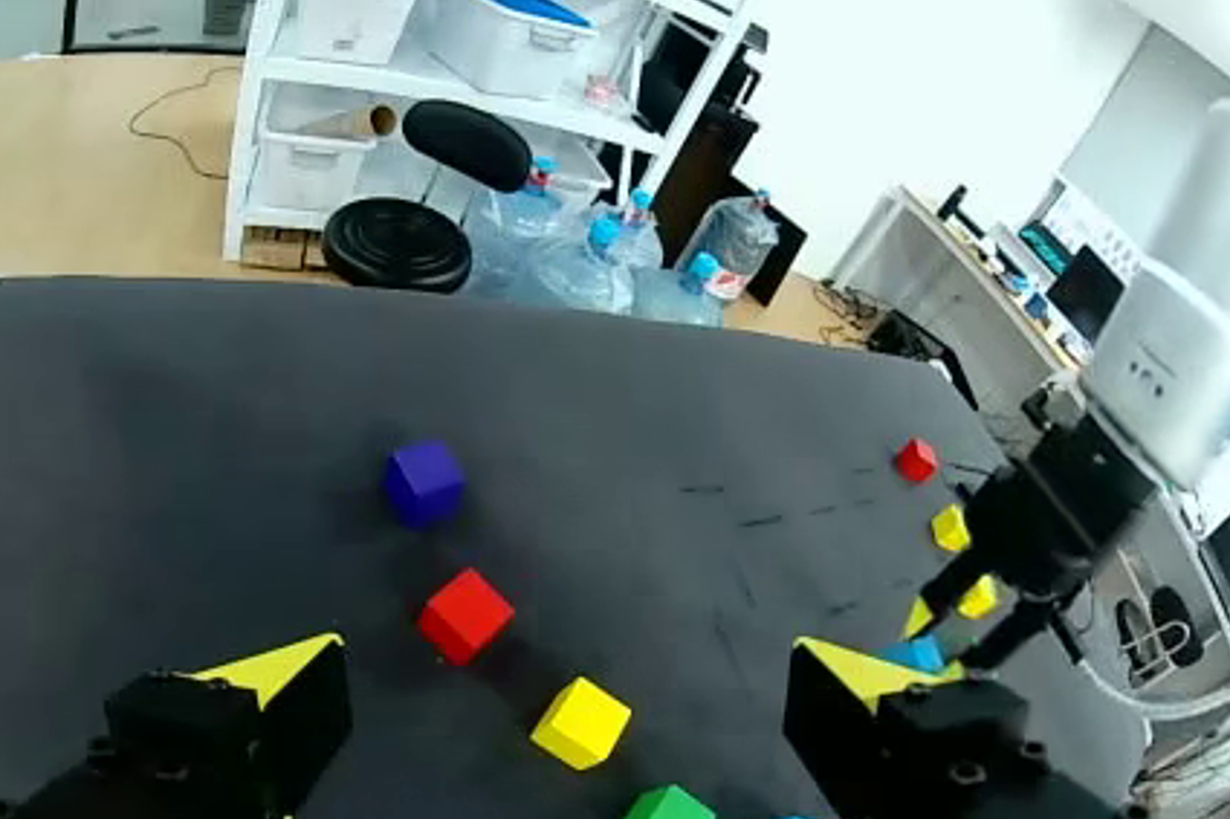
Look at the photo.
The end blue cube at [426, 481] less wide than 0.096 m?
Yes.
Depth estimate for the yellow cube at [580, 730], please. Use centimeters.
Approximately 24.4 cm.
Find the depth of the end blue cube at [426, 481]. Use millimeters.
About 302 mm from the camera.
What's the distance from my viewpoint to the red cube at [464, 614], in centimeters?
26.1 cm, roughly.
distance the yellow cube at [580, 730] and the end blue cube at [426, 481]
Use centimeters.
About 14.3 cm.
